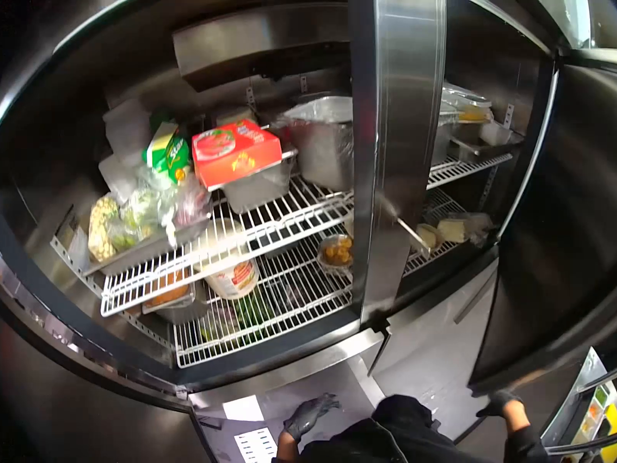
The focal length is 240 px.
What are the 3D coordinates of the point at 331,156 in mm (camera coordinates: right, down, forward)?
(37, -125, 380)

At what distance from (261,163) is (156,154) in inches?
8.87

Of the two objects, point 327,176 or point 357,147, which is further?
point 327,176

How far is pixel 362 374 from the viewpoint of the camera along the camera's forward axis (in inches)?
50.38

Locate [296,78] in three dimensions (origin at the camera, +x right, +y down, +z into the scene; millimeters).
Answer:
(-53, -532, 702)

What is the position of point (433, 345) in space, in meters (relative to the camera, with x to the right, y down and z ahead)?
(0.742, 0.696, 1.172)

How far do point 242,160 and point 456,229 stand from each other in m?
0.68

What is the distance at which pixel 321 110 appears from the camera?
0.46 metres

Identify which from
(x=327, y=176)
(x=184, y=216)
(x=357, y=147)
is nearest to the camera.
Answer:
(x=357, y=147)

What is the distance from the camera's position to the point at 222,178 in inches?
12.44

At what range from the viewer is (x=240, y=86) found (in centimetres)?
67.6

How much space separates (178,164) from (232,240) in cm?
21.6

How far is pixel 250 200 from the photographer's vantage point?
0.43m

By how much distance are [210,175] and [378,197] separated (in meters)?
0.23

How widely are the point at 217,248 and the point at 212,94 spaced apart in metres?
0.58

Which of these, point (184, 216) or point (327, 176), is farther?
point (327, 176)

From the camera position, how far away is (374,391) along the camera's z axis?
122.5cm

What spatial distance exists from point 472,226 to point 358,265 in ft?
1.69

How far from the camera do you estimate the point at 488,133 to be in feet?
1.64

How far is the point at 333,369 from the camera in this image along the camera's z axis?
104.5 centimetres

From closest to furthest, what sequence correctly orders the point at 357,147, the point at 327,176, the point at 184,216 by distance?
the point at 357,147
the point at 184,216
the point at 327,176

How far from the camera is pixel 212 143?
379 mm
